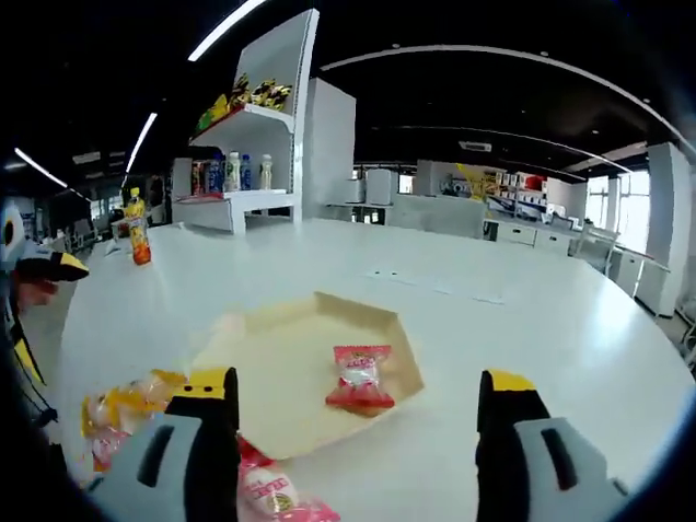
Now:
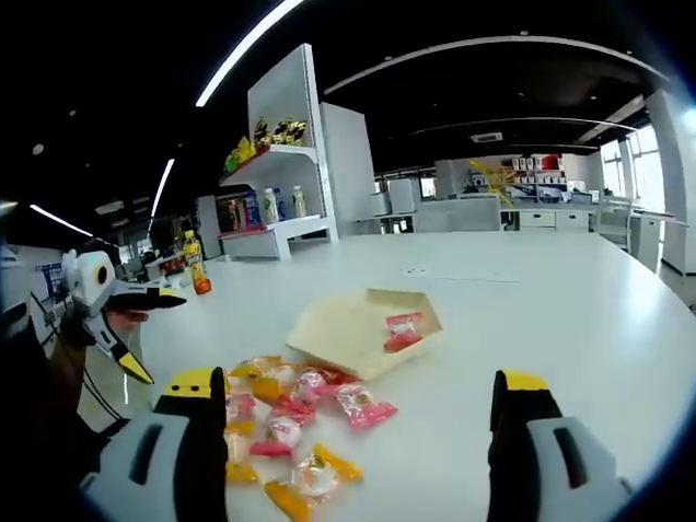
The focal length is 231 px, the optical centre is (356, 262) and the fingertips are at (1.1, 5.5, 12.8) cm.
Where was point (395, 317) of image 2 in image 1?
[350, 350]
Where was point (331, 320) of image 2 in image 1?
[262, 333]
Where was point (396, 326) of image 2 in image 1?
[351, 370]
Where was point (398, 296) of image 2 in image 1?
[360, 310]
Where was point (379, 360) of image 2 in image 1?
[317, 424]
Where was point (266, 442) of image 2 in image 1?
out of view
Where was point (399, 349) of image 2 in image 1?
[351, 410]
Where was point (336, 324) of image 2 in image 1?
[267, 341]
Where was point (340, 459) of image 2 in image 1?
out of view
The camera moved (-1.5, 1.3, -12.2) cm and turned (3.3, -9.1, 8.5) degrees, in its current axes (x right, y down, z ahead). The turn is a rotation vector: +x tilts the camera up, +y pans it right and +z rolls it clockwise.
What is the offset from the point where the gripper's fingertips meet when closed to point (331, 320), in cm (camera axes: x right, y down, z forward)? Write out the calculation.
Match in image 1: (262, 333)
Lens distortion: too large to triangulate
Estimated depth ≈ 37.2 cm
Right of the camera ≈ -4.3 cm
Down from the camera ≈ 9.5 cm
From the fingertips = (right, down, depth) - fingertips = (-4.3, 9.5, 37.2) - (1.1, 5.5, 12.8) = (-5.4, 4.0, 24.4) cm
Between the fingers? no
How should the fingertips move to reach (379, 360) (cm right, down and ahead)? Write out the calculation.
Match in image 1: (317, 424)
Lens distortion: too large to triangulate
Estimated depth ≈ 22.1 cm
Right of the camera ≈ 2.3 cm
Down from the camera ≈ 10.1 cm
From the fingertips = (right, down, depth) - fingertips = (2.3, 10.1, 22.1) - (1.1, 5.5, 12.8) = (1.2, 4.6, 9.3) cm
Between the fingers? no
